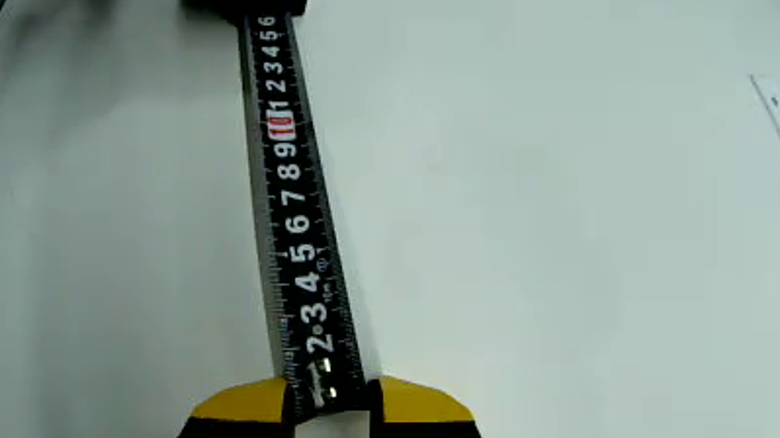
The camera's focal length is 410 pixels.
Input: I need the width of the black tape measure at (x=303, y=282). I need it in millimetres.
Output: Approximately 24 mm.
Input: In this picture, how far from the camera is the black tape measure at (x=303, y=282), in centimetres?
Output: About 11.9 cm.
